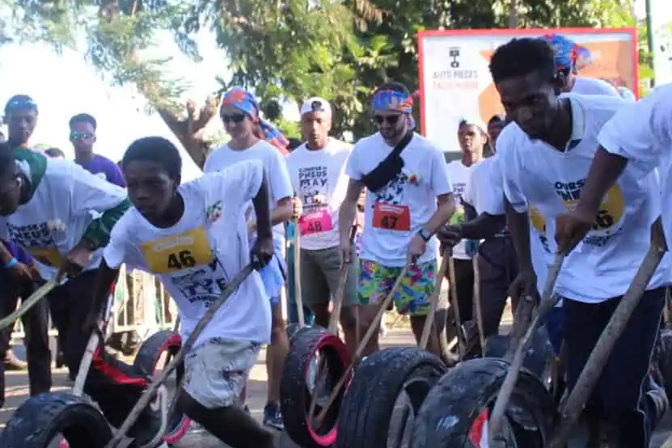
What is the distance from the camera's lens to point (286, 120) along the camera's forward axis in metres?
18.9

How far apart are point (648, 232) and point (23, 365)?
28.2ft

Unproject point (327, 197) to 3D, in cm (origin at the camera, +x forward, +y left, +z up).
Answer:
(1040, 6, 19)

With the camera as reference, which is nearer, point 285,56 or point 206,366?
point 206,366

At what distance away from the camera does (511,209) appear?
235 inches

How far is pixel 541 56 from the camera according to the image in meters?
5.29

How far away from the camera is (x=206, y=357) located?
6239 mm

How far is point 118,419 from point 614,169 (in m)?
3.70

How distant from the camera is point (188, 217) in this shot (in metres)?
6.36

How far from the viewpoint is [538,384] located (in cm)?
458

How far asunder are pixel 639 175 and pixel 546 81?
0.60 metres

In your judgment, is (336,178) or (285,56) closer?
(336,178)

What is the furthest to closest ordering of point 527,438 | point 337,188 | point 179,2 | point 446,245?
1. point 179,2
2. point 337,188
3. point 446,245
4. point 527,438

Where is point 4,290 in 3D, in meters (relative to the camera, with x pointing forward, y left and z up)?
(8.71, 1.99, -0.40)

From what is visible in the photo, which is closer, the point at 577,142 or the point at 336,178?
the point at 577,142

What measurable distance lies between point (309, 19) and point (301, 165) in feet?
25.4

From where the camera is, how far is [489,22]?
2081 centimetres

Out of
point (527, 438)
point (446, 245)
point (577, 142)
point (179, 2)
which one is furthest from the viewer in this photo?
point (179, 2)

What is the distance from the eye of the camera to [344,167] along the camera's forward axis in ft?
32.5

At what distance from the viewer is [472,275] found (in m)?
11.5

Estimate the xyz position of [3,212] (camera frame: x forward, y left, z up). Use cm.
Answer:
(729, 167, 6)

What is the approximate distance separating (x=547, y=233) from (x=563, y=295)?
49 centimetres

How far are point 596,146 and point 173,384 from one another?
5.02m
